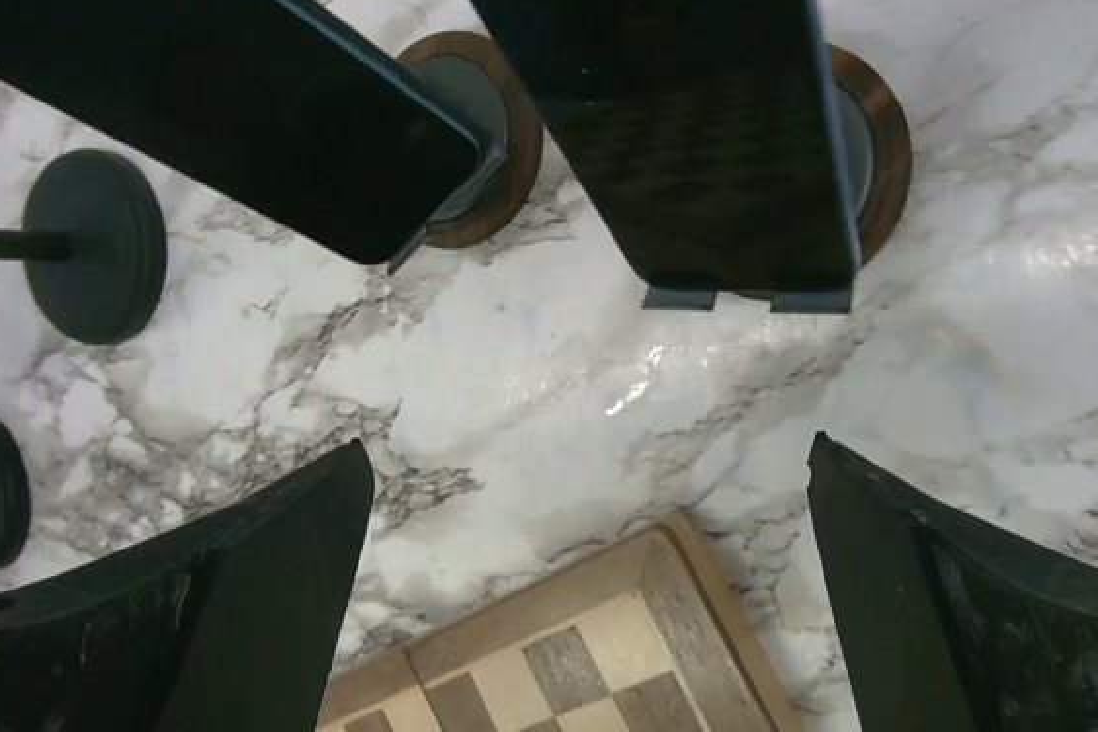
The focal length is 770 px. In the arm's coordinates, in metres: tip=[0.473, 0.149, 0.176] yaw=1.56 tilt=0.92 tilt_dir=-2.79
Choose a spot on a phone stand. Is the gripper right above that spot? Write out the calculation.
Phone stand: at (90, 241)
Going straight down, the gripper lands at: (778, 399)
Offset right in the image ≈ -0.379 m
Offset up in the image ≈ 0.082 m
Image right, in the arm's axes = (cos(yaw), sin(yaw)) = (cos(1.56), sin(1.56)) = (0.011, 1.000)
Image up, in the arm's axes = (-sin(yaw), cos(yaw)) = (-1.000, 0.011)
Move = offset right × image right + offset up × image up = -0.379 × (0.011, 1.000) + 0.082 × (-1.000, 0.011) = (-0.086, -0.378) m
New position = tip + move = (0.473, 0.149) + (-0.086, -0.378) = (0.387, -0.229) m
Length of the move = √((-0.086)² + (-0.378)²) = 0.388 m
Lined up (within 0.02 m)? 0.388 ≥ 0.02, so no
